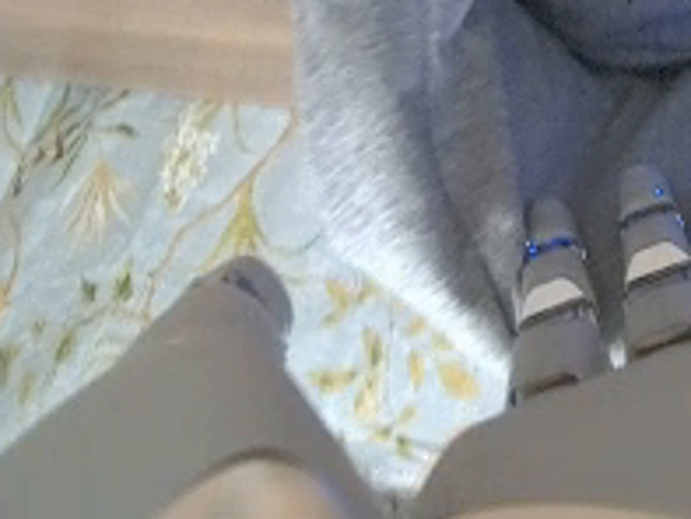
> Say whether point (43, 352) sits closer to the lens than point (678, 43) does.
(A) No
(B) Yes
(A) No
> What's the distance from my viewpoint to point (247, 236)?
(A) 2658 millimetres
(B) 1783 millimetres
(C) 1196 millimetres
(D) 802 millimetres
(D) 802 millimetres
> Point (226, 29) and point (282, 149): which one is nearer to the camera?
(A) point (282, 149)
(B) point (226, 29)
(B) point (226, 29)
